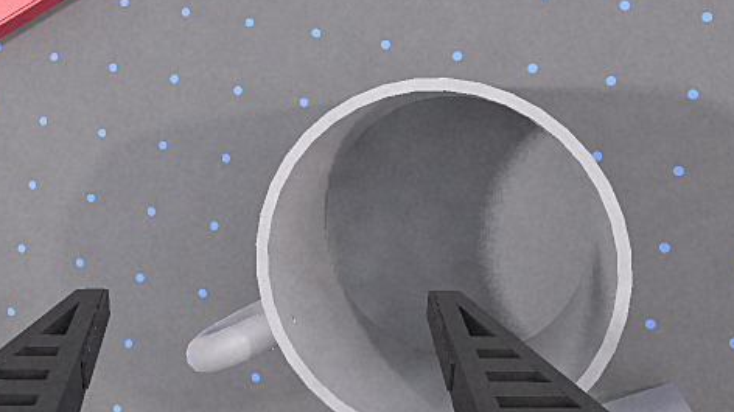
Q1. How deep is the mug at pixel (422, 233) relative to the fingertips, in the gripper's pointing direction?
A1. 4.6 in

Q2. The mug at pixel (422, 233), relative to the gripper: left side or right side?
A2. Right

